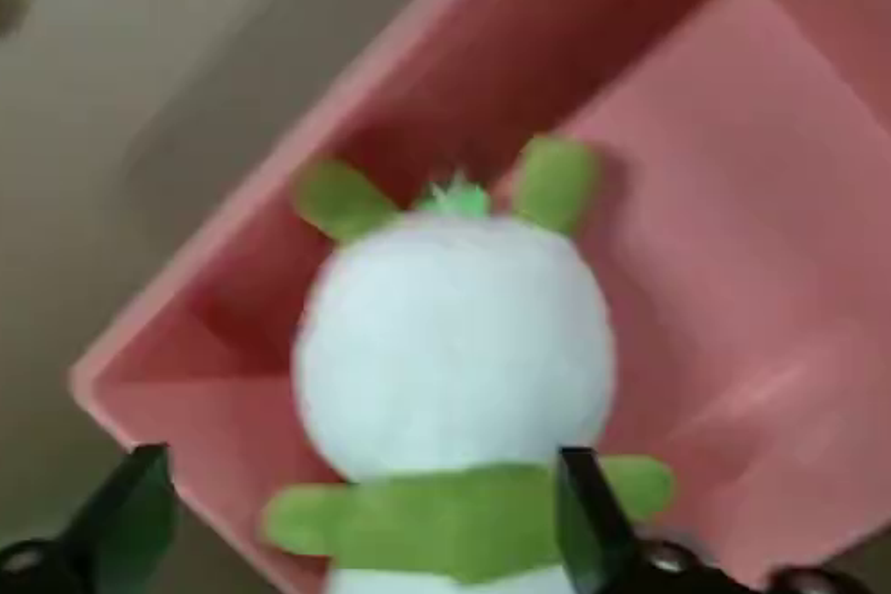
Is the doll @ [451, 354] sitting left or right of the fingertips?
[a] right
[b] left
=> [a]
Along the line the hand is pointing, how far ahead of the fingertips does the doll @ [451, 354] lie?
[a] 13.4 cm
[b] 21.6 cm
[c] 8.3 cm
=> [c]
